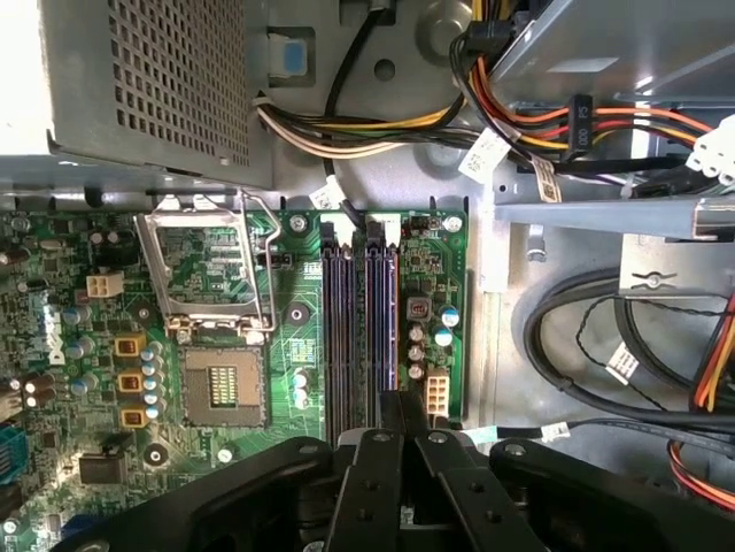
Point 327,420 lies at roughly 22.1 centimeters from the camera.
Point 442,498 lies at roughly 9.1 centimeters from the camera.
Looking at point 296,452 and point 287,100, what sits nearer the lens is point 296,452.
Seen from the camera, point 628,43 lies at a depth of 12.6 centimeters.
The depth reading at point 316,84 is 21.0 centimeters.
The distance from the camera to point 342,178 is 21.6 centimeters.
